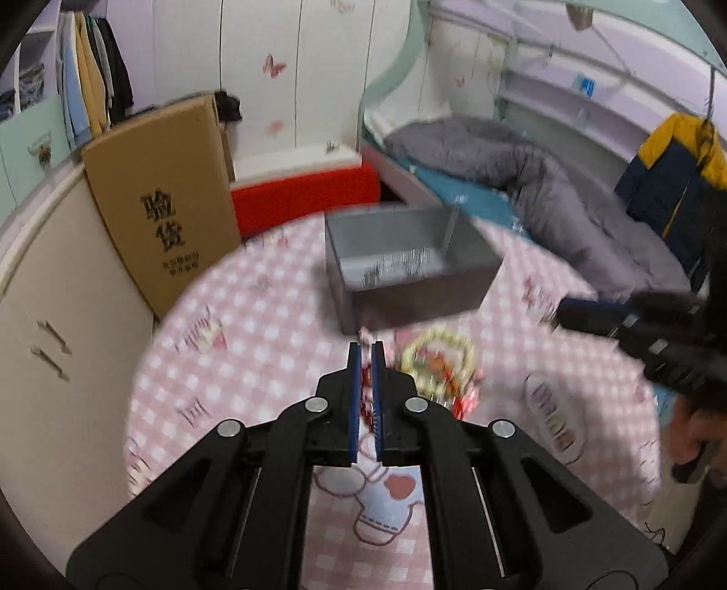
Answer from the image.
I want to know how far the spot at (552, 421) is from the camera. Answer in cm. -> Approx. 18 cm
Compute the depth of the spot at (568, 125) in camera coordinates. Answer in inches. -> Approx. 48 in
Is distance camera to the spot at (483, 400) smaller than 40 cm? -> Yep
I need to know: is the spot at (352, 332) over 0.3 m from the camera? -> Nope
